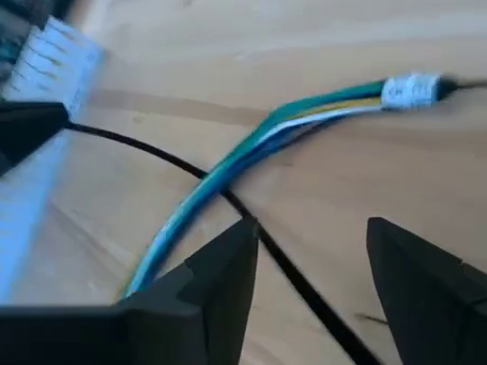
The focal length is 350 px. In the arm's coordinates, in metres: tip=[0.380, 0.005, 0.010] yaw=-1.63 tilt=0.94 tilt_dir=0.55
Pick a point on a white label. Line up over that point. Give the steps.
White label: pixel (408, 93)
Spot straight below the gripper: (355, 244)
Gap right in the picture ≈ 0.028 m
Gap up in the picture ≈ 0.052 m
Picture right, in the arm's axes = (cos(yaw), sin(yaw)) = (cos(-1.63), sin(-1.63)) = (-0.059, -0.998)
Picture up, in the arm's axes = (-sin(yaw), cos(yaw)) = (0.998, -0.059)
Move = gap right × picture right + gap up × picture up = 0.028 × (-0.059, -0.998) + 0.052 × (0.998, -0.059) = (0.050, -0.031) m
Goal = tip + move = (0.380, 0.005) + (0.050, -0.031) = (0.430, -0.026) m
Distance to move = √(0.050² + (-0.031)²) = 0.059 m
Already lined up (within 0.02 m)? 0.059 ≥ 0.02, so no
